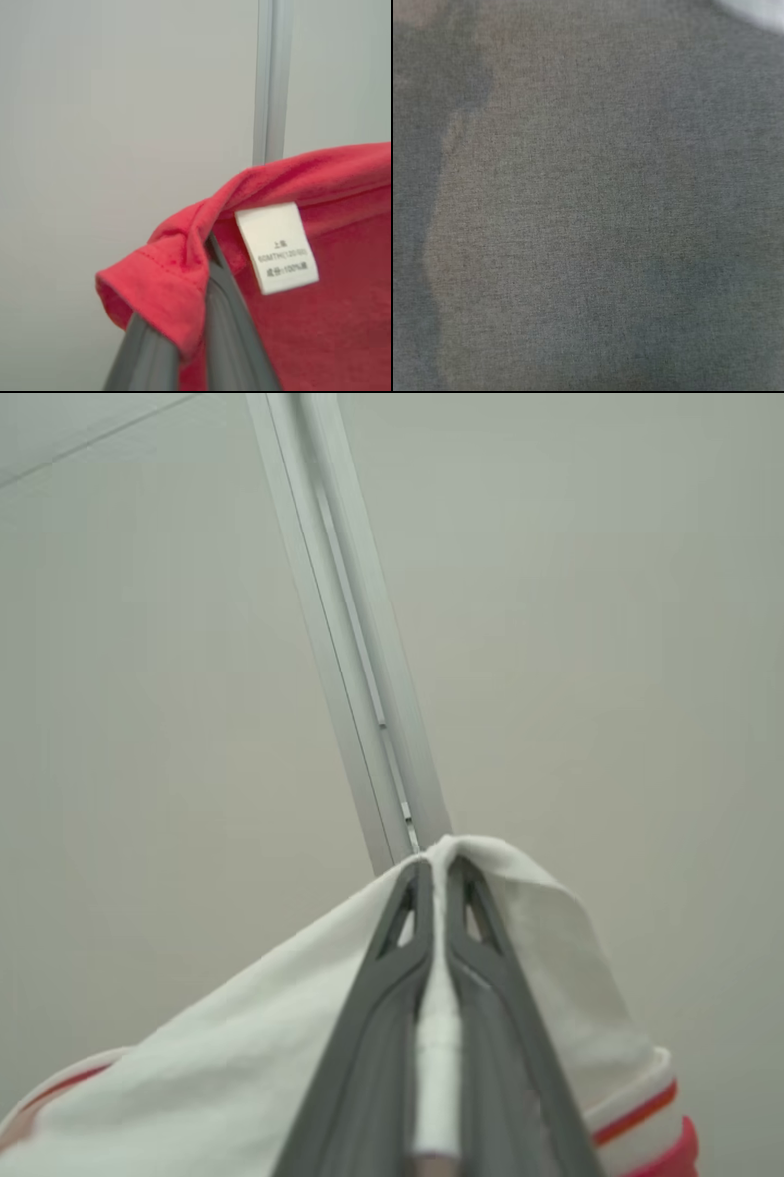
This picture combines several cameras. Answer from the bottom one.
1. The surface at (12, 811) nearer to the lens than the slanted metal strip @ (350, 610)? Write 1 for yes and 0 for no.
0
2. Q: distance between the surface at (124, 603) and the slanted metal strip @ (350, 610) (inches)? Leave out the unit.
9.2
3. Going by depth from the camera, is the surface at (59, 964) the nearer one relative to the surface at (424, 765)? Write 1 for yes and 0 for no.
0
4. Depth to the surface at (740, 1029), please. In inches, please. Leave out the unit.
15.4
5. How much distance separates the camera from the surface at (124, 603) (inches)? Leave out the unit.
22.2
